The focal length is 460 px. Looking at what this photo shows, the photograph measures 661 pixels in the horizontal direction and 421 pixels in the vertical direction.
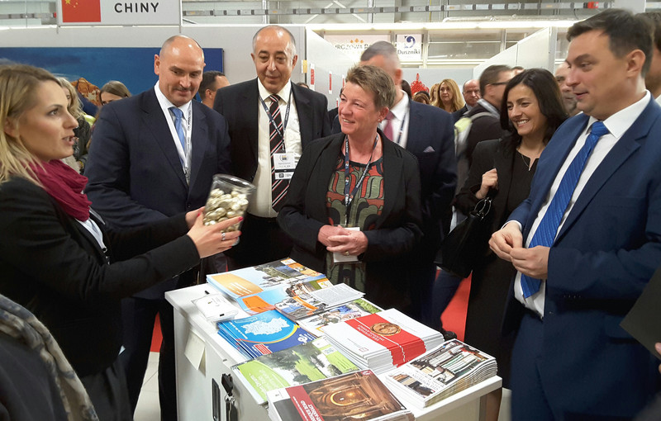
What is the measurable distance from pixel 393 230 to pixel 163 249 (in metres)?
1.05

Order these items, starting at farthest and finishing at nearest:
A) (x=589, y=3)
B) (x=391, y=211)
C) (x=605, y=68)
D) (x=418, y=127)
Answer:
(x=589, y=3)
(x=418, y=127)
(x=391, y=211)
(x=605, y=68)

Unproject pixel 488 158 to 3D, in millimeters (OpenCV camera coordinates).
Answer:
(830, -275, 2426)

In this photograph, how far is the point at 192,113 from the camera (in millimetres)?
2422

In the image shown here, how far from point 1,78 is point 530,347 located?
6.03 feet

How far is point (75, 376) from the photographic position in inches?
34.5

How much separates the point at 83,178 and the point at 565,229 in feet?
4.94

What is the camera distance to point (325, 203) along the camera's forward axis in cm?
218

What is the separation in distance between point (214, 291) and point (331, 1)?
16.4 metres

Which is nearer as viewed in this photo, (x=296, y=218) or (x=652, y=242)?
(x=652, y=242)

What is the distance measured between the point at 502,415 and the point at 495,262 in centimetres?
89

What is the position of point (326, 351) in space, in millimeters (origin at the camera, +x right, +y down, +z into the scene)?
(-12, 438, 1438)

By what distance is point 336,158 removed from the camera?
2229mm

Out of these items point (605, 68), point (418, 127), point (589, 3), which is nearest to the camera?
point (605, 68)

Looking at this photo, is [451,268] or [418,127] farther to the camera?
[418,127]

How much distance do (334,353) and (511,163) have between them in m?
1.41

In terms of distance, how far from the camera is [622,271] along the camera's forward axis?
1.30 meters

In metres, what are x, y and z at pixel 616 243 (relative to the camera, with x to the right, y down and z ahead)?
(0.83, 0.10, 1.34)

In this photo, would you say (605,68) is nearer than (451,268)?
Yes

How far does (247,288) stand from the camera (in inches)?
75.7

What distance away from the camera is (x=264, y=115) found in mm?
2773

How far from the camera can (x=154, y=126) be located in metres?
2.26

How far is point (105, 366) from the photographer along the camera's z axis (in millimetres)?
1465
